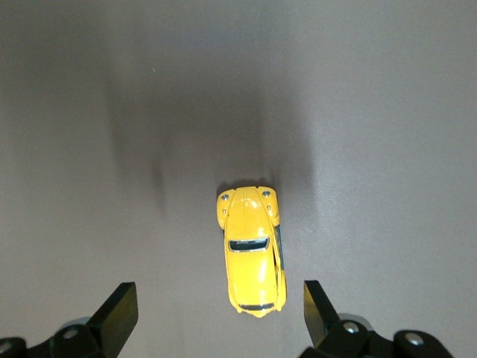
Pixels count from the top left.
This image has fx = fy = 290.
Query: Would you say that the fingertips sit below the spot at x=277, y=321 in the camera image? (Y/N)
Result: N
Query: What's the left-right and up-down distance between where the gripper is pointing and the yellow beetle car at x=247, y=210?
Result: 1.6 centimeters right / 3.6 centimeters up
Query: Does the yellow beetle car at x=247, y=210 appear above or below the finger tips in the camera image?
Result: above
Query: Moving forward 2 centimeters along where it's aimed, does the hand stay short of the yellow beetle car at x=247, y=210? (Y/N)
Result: Y
